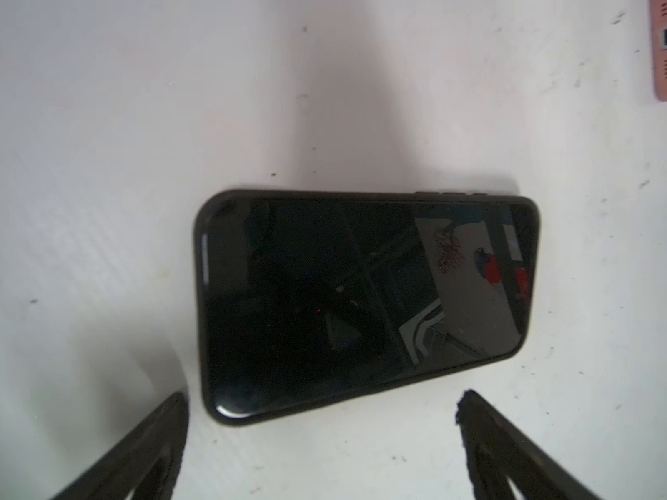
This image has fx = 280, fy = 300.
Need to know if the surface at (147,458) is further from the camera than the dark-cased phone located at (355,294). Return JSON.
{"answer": false}
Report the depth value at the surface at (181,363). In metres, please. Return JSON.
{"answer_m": 0.090}
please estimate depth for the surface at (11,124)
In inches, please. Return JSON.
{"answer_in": 2.5}
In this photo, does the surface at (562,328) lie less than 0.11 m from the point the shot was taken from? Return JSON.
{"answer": false}
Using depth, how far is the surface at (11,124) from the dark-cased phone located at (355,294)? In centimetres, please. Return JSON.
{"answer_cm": 10.3}
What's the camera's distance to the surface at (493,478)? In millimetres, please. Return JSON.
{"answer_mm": 83}
